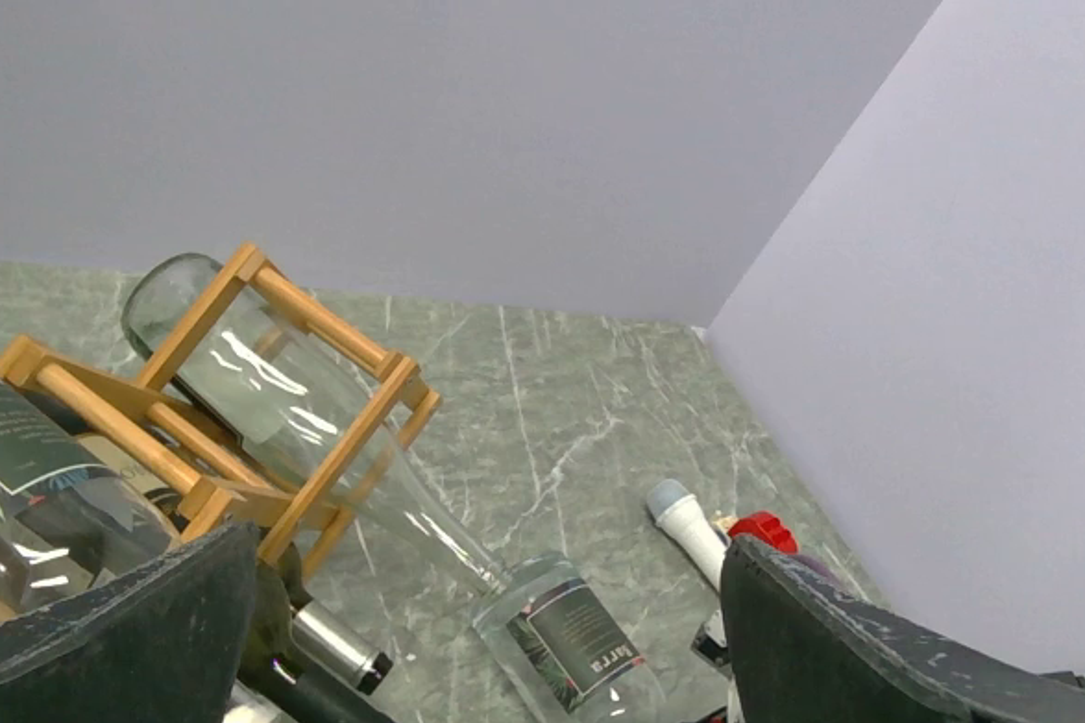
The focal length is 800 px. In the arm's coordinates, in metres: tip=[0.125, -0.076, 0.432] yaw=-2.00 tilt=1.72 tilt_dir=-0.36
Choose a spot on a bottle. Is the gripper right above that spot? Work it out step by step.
Bottle: pixel (257, 370)
Going straight down, the gripper lands: below the picture
Gap right in the picture ~ -0.075 m
Gap up in the picture ~ 0.308 m
Picture right, in the arm's axes = (cos(yaw), sin(yaw)) = (cos(-2.00), sin(-2.00)) = (-0.416, -0.909)
Picture up, in the arm's axes = (-sin(yaw), cos(yaw)) = (0.909, -0.416)
Move = gap right * picture right + gap up * picture up = -0.075 * (-0.416, -0.909) + 0.308 * (0.909, -0.416) = (0.311, -0.060) m
New position = tip + move = (0.125, -0.076) + (0.311, -0.060) = (0.436, -0.136) m
Distance to move = sqrt(0.311**2 + (-0.060)**2) = 0.317 m
Lined up (within 0.02 m)? 0.317 >= 0.02, so no
